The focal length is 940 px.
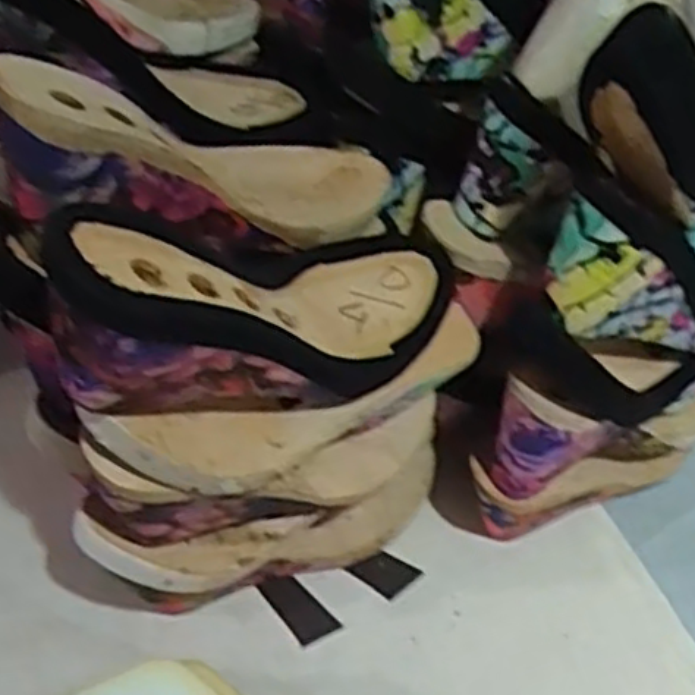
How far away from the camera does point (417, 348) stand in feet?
1.669

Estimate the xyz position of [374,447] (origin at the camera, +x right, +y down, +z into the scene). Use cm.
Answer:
(1.7, 6.2, 57.1)

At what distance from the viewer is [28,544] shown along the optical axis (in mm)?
644

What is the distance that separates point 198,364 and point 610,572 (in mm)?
387

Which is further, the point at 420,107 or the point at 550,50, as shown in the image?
the point at 420,107

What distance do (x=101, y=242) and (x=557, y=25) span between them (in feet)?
0.869

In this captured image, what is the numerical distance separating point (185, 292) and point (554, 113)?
0.242m

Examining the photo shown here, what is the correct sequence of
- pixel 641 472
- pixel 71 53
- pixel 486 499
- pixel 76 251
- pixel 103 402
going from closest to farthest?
1. pixel 76 251
2. pixel 103 402
3. pixel 71 53
4. pixel 486 499
5. pixel 641 472

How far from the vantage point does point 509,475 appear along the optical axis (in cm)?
58.1

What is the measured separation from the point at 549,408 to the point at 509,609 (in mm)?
190

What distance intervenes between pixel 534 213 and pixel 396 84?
128mm

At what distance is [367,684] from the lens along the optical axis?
60.5 cm

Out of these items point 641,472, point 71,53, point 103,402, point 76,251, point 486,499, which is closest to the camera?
point 76,251

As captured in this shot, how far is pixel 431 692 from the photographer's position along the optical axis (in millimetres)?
602

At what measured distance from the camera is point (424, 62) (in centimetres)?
57.6

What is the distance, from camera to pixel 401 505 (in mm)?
658

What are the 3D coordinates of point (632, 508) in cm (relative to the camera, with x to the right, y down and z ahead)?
(21.6, 12.1, 68.6)

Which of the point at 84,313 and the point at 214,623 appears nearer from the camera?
the point at 84,313

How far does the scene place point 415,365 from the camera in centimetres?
51.1

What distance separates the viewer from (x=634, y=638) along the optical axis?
0.624 metres

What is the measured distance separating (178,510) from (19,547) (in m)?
0.215

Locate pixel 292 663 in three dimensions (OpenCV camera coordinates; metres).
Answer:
(-0.037, 0.209, 0.607)

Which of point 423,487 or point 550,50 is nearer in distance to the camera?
point 550,50
